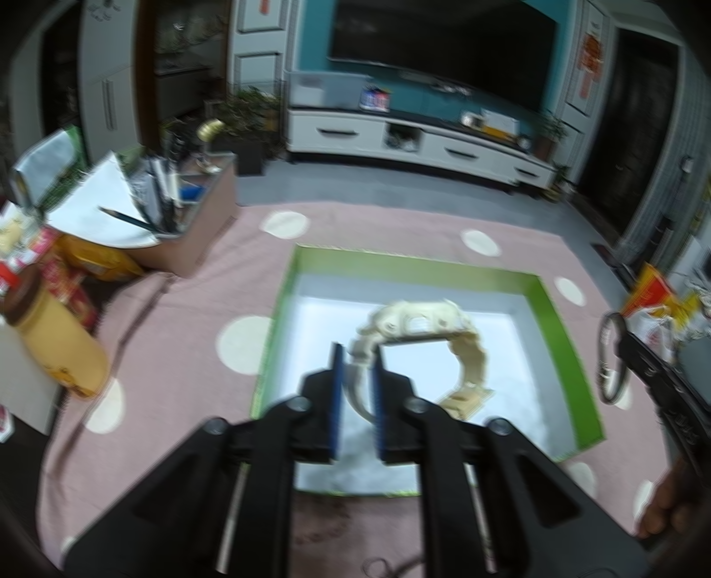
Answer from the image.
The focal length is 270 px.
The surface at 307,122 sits 1.44 m from the camera.
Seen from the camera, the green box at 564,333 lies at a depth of 0.21 m.
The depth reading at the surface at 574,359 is 0.19 m.
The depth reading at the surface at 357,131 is 1.51 m.
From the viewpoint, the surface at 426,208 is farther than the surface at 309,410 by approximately 1.37 m.
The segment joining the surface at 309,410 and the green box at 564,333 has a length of 0.27 m.
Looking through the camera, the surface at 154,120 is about 1.64 m away.
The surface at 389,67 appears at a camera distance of 1.44 m.
